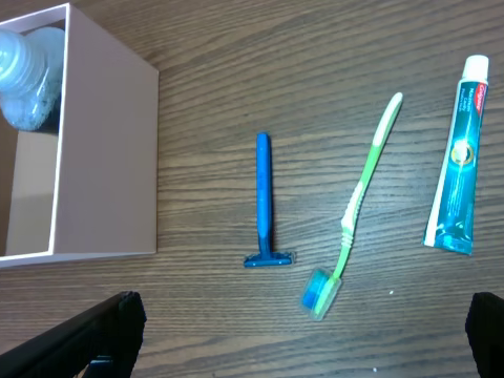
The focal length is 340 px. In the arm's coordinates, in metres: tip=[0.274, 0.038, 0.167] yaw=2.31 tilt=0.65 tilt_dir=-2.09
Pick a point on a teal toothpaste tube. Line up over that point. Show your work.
Teal toothpaste tube: pixel (448, 231)
Going straight down, the gripper lands at: (353, 273)
Error right in the image ≈ 0.070 m
Error up in the image ≈ 0.031 m
Image right, in the arm's axes = (cos(yaw), sin(yaw)) = (cos(2.31), sin(2.31)) = (-0.674, 0.739)
Image up, in the arm's axes = (-sin(yaw), cos(yaw)) = (-0.739, -0.674)
Move = error right × image right + error up × image up = 0.070 × (-0.674, 0.739) + 0.031 × (-0.739, -0.674) = (-0.070, 0.031) m
New position = tip + move = (0.274, 0.038) + (-0.070, 0.031) = (0.204, 0.069) m
Length of the move = √((-0.070)² + 0.031²) = 0.077 m
Lined up before moving (within 0.02 m)? 0.077 ≥ 0.02, so no
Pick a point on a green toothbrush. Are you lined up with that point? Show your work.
Green toothbrush: pixel (322, 287)
Going straight down, the gripper lands at: (353, 273)
Error right in the image ≈ -0.021 m
Error up in the image ≈ -0.010 m
Image right, in the arm's axes = (cos(yaw), sin(yaw)) = (cos(2.31), sin(2.31)) = (-0.674, 0.739)
Image up, in the arm's axes = (-sin(yaw), cos(yaw)) = (-0.739, -0.674)
Move = error right × image right + error up × image up = -0.021 × (-0.674, 0.739) + (-0.010) × (-0.739, -0.674) = (0.022, -0.009) m
New position = tip + move = (0.274, 0.038) + (0.022, -0.009) = (0.296, 0.029) m
Length of the move = √(0.022² + (-0.009)²) = 0.024 m
Lined up (within 0.02 m)? 0.024 ≥ 0.02, so no
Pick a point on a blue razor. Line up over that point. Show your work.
Blue razor: pixel (269, 258)
Going straight down, the gripper lands at: (353, 273)
Error right in the image ≈ -0.064 m
Error up in the image ≈ 0.010 m
Image right, in the arm's axes = (cos(yaw), sin(yaw)) = (cos(2.31), sin(2.31)) = (-0.674, 0.739)
Image up, in the arm's axes = (-sin(yaw), cos(yaw)) = (-0.739, -0.674)
Move = error right × image right + error up × image up = -0.064 × (-0.674, 0.739) + 0.010 × (-0.739, -0.674) = (0.036, -0.054) m
New position = tip + move = (0.274, 0.038) + (0.036, -0.054) = (0.310, -0.016) m
Length of the move = √(0.036² + (-0.054)²) = 0.065 m
Lined up before moving (within 0.02 m)? 0.065 ≥ 0.02, so no
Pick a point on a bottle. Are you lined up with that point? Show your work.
Bottle: pixel (15, 61)
Going straight down, the gripper lands at: (353, 273)
Error right in the image ≈ -0.209 m
Error up in the image ≈ 0.138 m
Image right, in the arm's axes = (cos(yaw), sin(yaw)) = (cos(2.31), sin(2.31)) = (-0.674, 0.739)
Image up, in the arm's axes = (-sin(yaw), cos(yaw)) = (-0.739, -0.674)
Move = error right × image right + error up × image up = -0.209 × (-0.674, 0.739) + 0.138 × (-0.739, -0.674) = (0.039, -0.247) m
New position = tip + move = (0.274, 0.038) + (0.039, -0.247) = (0.313, -0.209) m
Length of the move = √(0.039² + (-0.247)²) = 0.250 m
Lined up (within 0.02 m)? 0.250 ≥ 0.02, so no
